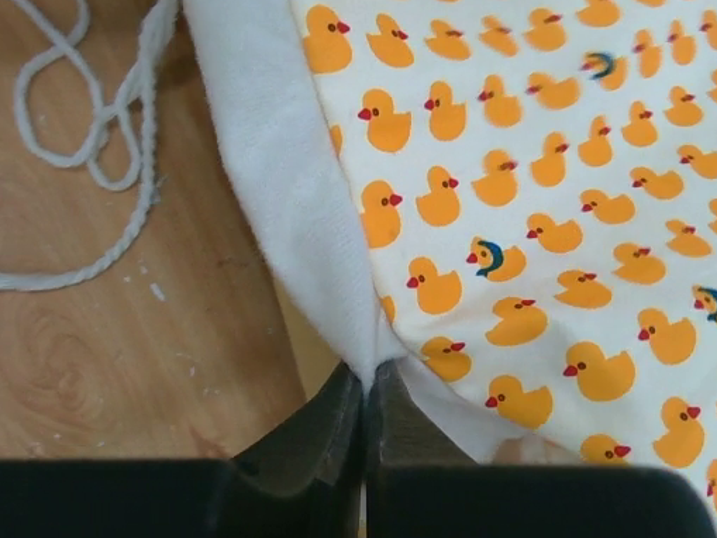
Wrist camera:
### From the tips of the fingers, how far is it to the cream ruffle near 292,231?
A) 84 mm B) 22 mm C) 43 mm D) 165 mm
C

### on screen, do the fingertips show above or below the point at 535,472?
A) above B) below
A

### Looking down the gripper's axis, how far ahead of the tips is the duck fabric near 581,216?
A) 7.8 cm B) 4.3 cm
B

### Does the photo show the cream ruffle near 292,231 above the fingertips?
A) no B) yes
B

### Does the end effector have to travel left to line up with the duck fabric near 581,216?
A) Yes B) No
B

